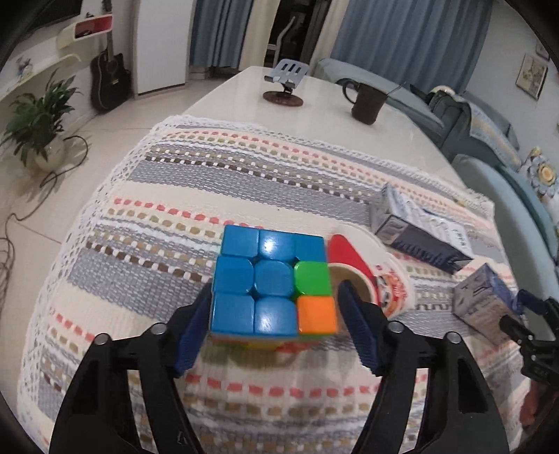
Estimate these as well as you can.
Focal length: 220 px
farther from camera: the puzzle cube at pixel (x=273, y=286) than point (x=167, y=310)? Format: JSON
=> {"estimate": false}
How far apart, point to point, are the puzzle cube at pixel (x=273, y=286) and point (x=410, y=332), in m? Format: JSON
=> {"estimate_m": 0.062}
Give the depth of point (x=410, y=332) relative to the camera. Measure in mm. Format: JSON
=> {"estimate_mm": 67}
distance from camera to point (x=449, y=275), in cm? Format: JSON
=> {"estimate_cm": 19.3}
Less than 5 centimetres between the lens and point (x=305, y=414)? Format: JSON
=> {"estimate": false}
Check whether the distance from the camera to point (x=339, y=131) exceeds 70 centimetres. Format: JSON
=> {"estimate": false}
